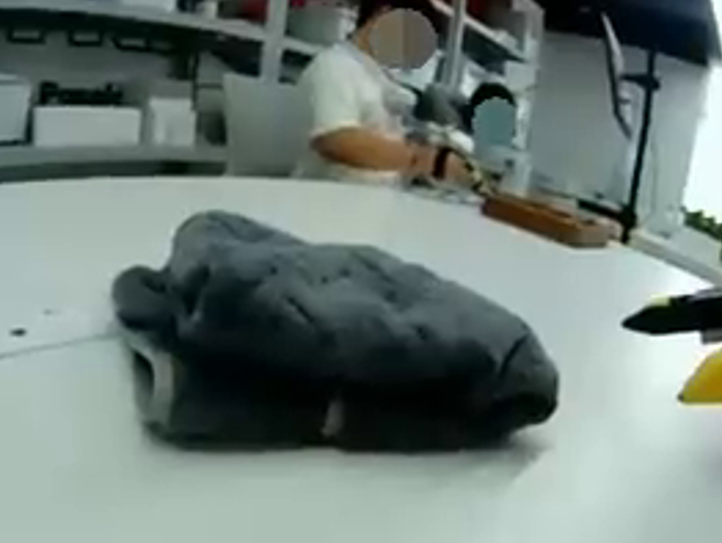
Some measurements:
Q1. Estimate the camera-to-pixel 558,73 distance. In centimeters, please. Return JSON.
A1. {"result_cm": 561}

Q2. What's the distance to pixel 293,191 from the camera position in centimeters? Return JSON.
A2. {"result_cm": 110}

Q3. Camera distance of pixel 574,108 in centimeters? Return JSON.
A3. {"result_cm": 555}

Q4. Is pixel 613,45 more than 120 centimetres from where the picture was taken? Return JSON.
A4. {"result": true}

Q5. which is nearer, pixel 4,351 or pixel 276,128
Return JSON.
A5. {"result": "pixel 4,351"}

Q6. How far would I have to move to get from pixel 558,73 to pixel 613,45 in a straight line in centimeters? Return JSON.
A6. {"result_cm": 418}

